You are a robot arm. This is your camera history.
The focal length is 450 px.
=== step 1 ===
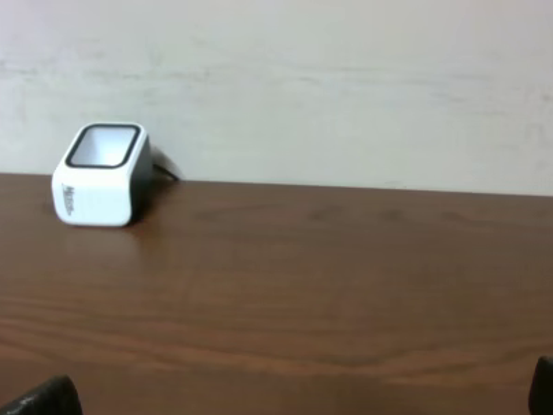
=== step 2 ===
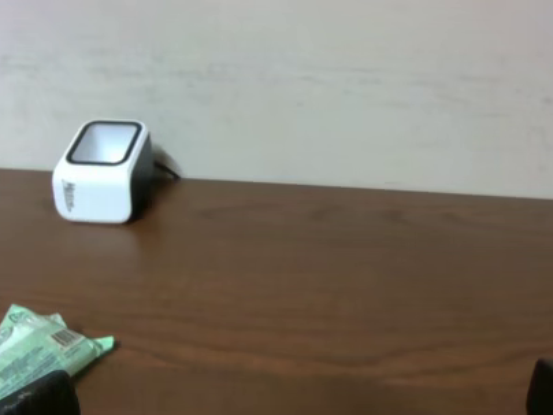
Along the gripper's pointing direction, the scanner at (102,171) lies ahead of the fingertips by 0.390 m.
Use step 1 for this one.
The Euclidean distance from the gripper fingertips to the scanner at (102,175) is 0.445 m.
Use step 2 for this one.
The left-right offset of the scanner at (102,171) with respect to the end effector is 0.207 m to the left.
